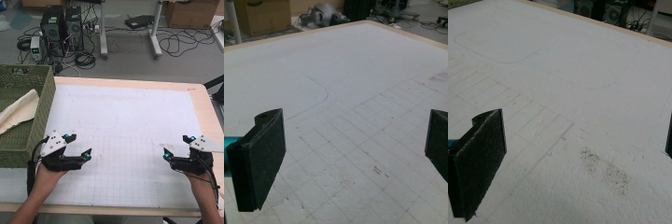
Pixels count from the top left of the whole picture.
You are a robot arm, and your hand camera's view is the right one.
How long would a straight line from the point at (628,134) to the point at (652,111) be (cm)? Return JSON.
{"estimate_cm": 5.3}

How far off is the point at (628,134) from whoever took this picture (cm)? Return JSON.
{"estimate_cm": 21.1}

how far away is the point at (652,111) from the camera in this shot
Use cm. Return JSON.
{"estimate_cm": 23.8}

